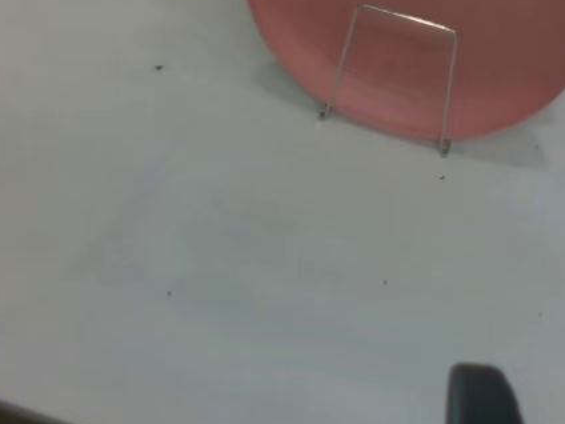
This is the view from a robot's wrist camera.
Measured from the camera, pixel column 548, row 342 is 46 cm away.
The 3D distance between pixel column 509, row 40 and pixel column 267, row 40 comes to 15 cm.
The camera is separated from pixel column 529, row 310 by 47 cm.
The camera's distance to pixel column 213, row 124 comes out to 54 cm.
